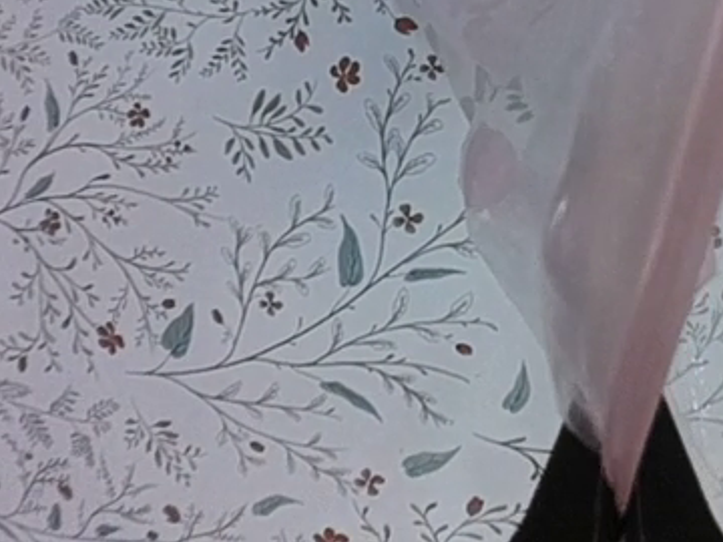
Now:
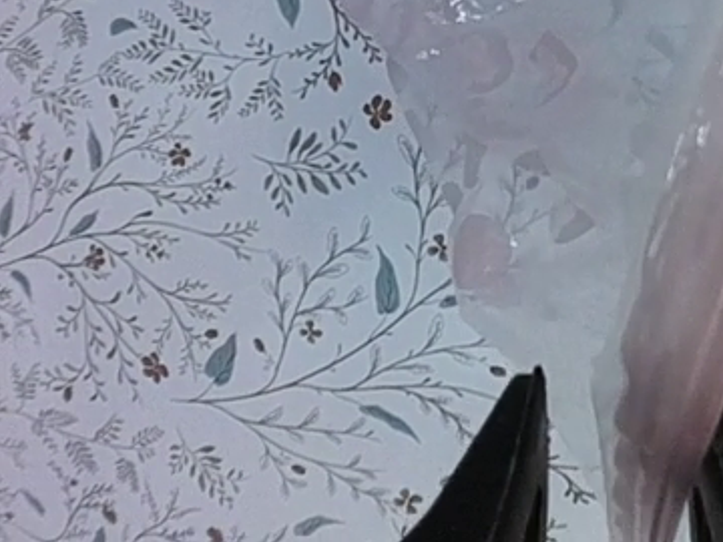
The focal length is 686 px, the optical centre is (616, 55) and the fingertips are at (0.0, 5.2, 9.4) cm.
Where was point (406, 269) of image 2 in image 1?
[371, 241]
